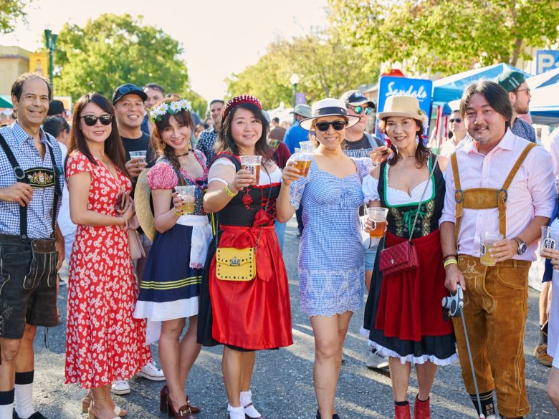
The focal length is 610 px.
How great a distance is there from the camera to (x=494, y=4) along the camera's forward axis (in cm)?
1617

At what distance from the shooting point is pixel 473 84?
3556 millimetres

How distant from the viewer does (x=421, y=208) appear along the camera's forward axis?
3.75 m

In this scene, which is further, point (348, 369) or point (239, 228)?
point (348, 369)

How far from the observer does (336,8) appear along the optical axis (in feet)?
64.3

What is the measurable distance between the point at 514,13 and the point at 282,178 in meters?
14.7

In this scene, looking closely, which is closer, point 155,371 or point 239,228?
point 239,228

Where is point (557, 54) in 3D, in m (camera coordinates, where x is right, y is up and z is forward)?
(6.88, 3.84, 15.01)

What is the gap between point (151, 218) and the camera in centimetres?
421

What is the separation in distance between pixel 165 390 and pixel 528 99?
171 inches

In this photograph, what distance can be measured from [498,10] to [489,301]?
48.6 ft

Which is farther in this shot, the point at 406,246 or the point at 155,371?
the point at 155,371

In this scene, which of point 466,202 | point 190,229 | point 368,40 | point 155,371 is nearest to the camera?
point 466,202

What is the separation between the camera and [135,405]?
14.8 ft

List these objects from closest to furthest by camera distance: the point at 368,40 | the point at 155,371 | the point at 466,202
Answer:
the point at 466,202 → the point at 155,371 → the point at 368,40

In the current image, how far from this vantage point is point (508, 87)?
4.83 meters

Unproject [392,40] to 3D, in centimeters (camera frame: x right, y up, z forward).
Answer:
(351, 525, 1904)

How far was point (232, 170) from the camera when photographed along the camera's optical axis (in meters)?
3.83

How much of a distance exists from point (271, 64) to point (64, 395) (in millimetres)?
45109

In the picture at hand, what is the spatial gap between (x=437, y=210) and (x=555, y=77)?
29.3 feet

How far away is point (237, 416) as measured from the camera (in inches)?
157

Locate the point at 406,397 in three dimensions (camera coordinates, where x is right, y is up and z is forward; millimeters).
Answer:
(838, -1242, 3985)

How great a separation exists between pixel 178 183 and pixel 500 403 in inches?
96.5
